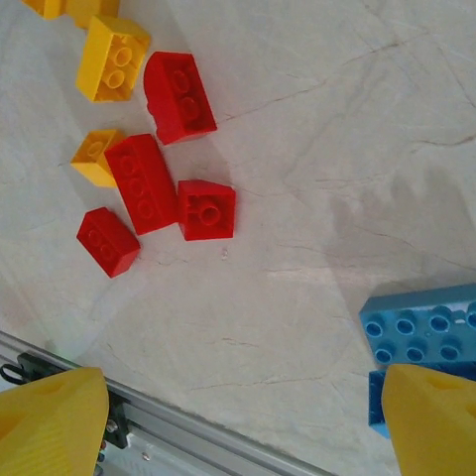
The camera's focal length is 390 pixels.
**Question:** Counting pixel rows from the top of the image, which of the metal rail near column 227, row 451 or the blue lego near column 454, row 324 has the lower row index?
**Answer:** The blue lego

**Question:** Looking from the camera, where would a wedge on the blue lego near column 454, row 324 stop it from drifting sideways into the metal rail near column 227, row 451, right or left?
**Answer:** Left

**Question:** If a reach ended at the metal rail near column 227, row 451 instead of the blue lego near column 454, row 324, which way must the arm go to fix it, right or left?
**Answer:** Right

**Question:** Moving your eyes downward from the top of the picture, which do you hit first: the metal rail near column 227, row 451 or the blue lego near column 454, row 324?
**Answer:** The blue lego

